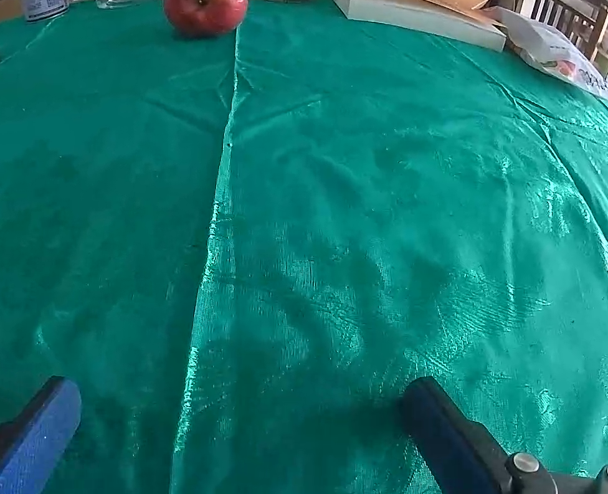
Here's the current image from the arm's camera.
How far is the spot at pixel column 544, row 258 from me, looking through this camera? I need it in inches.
7 inches

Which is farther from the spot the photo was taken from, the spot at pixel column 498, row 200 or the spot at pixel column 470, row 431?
the spot at pixel column 498, row 200

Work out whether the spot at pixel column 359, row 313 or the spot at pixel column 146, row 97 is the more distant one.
the spot at pixel column 146, row 97

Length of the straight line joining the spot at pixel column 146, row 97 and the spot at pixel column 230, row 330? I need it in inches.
7 inches

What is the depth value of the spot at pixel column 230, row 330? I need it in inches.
5 inches

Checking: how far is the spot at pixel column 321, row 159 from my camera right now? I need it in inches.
7 inches

